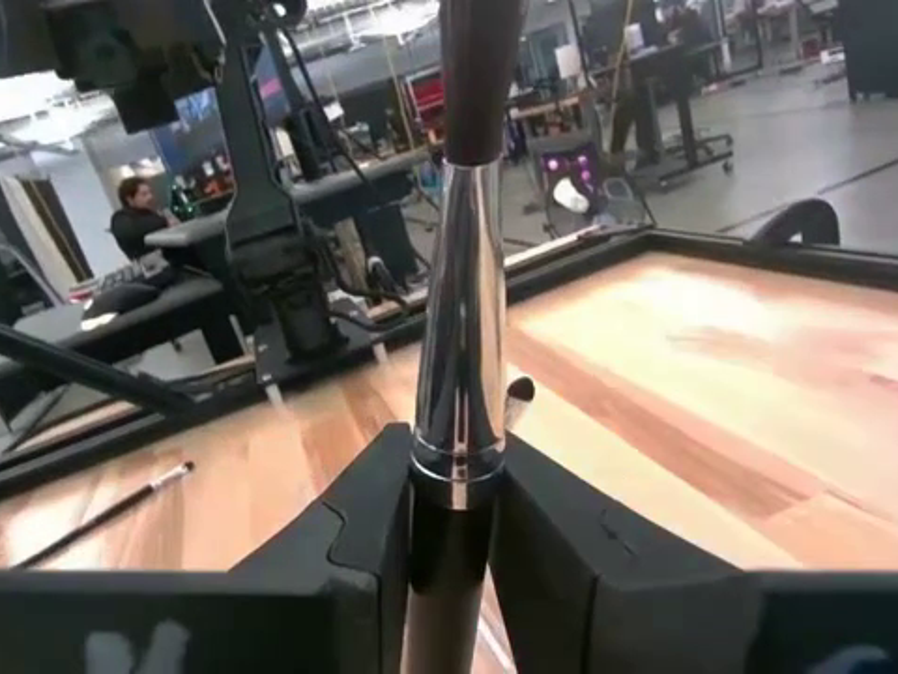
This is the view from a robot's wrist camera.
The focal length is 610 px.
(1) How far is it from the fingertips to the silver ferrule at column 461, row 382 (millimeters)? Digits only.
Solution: 31
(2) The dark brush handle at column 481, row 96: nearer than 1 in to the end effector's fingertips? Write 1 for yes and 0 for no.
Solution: 0
